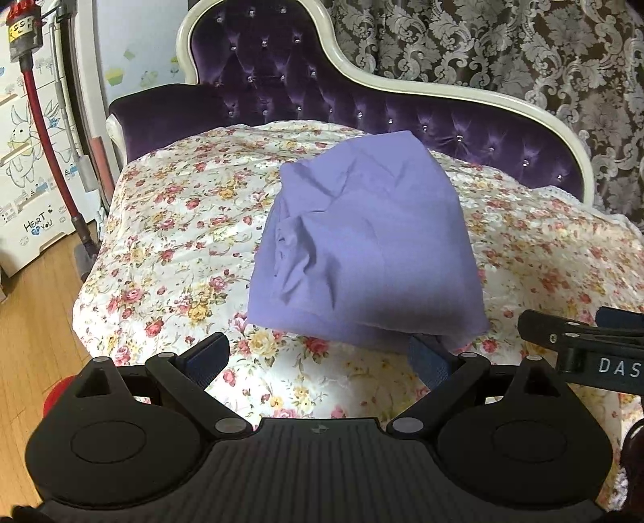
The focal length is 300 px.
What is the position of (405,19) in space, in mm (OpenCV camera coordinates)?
(212, -613, 522)

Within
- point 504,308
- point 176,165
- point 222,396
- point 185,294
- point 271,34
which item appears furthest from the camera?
point 271,34

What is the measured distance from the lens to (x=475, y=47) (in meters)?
0.481

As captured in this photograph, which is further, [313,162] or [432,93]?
[432,93]

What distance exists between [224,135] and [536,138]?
742mm

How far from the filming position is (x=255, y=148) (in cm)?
59.4

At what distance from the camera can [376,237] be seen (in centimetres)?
24.4

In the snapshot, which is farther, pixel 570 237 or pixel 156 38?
pixel 156 38

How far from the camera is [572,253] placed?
37.6 centimetres

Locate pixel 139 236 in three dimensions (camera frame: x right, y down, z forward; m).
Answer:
(-0.276, -0.053, 0.404)

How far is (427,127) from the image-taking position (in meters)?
0.649

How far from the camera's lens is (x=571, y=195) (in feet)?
1.698

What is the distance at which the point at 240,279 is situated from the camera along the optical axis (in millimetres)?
334

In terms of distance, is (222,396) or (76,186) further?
(76,186)

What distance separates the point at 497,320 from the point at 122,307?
429 mm

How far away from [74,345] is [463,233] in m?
0.949

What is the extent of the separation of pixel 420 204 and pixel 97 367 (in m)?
0.312

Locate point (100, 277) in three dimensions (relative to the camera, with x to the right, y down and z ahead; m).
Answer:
(-0.322, 0.010, 0.360)

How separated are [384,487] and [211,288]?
31.5cm

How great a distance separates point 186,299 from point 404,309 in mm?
236

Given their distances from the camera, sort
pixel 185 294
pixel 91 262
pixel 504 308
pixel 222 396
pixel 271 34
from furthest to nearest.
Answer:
pixel 91 262
pixel 271 34
pixel 185 294
pixel 504 308
pixel 222 396

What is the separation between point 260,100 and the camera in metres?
0.783

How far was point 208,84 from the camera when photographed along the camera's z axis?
2.386ft
